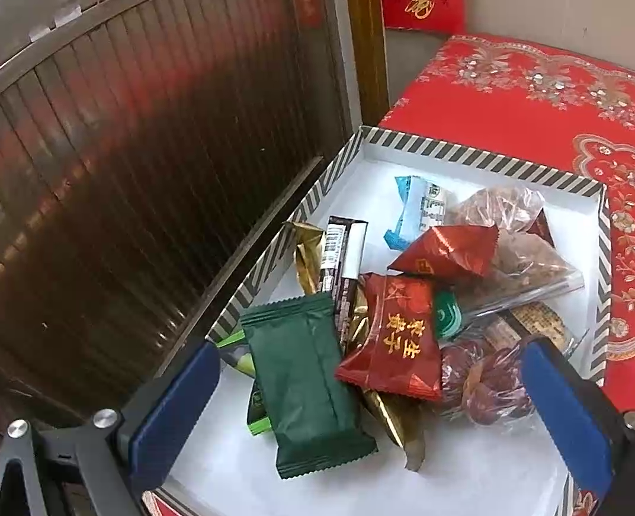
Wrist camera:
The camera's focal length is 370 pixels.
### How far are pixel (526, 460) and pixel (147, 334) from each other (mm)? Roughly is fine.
about 467 mm

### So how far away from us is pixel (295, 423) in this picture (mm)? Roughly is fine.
about 172 mm

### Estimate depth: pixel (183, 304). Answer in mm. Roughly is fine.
about 514 mm

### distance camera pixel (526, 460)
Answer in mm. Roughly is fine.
about 160 mm

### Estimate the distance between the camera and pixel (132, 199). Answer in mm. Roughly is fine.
about 385 mm

